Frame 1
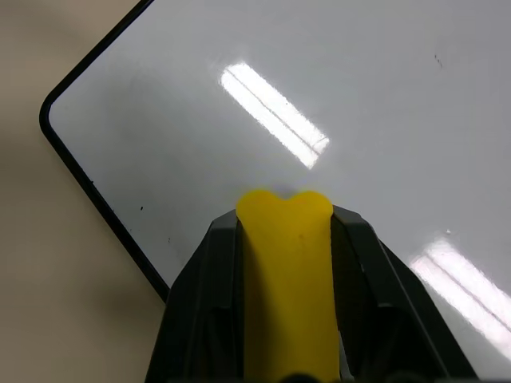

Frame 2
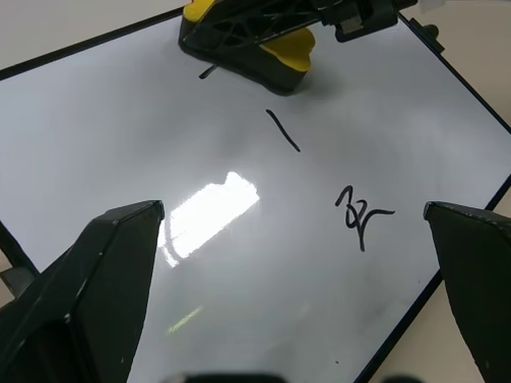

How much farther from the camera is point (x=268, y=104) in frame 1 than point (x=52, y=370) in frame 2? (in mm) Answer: 59 mm
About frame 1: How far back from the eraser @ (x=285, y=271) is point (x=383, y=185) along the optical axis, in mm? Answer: about 24 mm
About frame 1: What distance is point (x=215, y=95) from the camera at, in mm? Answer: about 124 mm
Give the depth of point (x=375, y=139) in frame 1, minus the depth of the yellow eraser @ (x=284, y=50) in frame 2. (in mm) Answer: -87 mm
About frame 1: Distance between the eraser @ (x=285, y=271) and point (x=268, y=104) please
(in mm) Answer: about 65 mm
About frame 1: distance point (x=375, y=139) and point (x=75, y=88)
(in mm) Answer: about 122 mm
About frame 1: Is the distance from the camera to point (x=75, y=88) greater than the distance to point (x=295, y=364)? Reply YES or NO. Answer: YES
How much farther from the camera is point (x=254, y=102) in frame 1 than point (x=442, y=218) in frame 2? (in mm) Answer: 22 mm
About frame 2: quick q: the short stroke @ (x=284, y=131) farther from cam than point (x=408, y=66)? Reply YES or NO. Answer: NO
